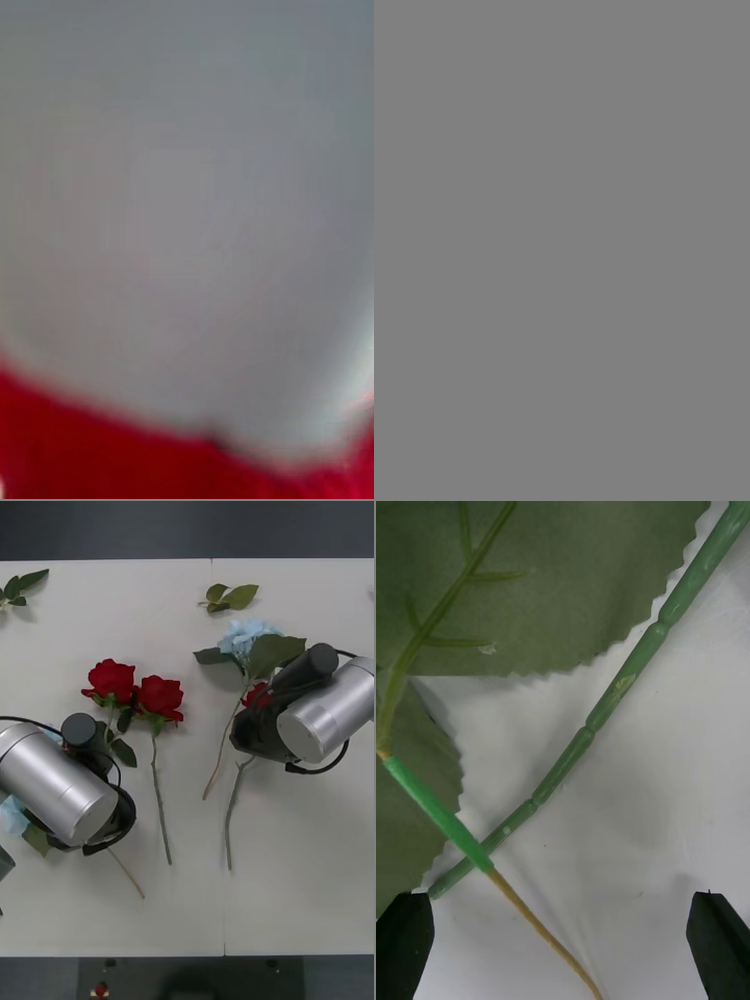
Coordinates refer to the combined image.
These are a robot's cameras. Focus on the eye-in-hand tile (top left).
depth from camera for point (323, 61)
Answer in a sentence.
It's about 7.4cm away.
